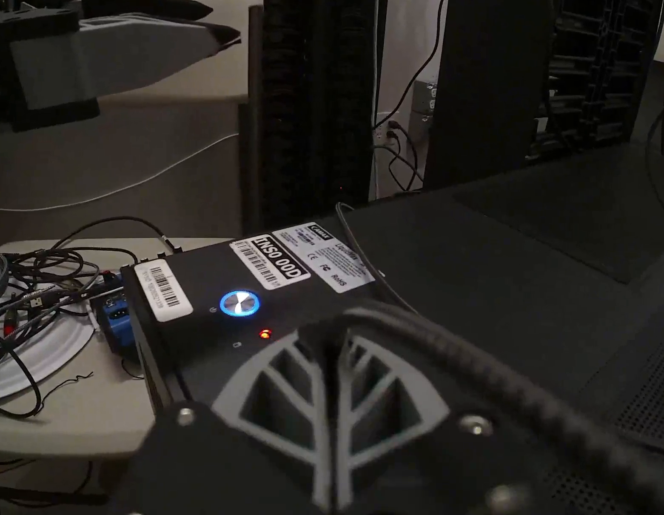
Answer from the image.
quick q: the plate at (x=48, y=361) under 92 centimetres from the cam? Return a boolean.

true

